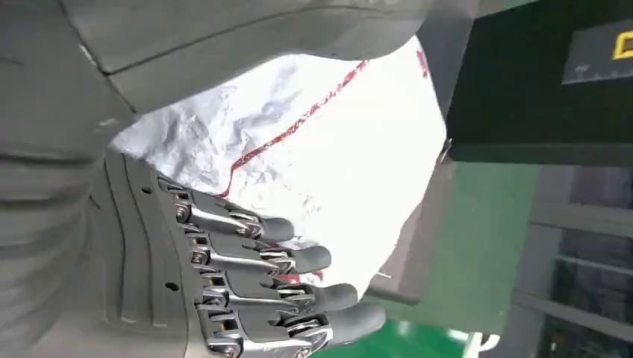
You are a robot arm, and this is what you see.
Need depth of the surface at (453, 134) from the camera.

0.311 meters.

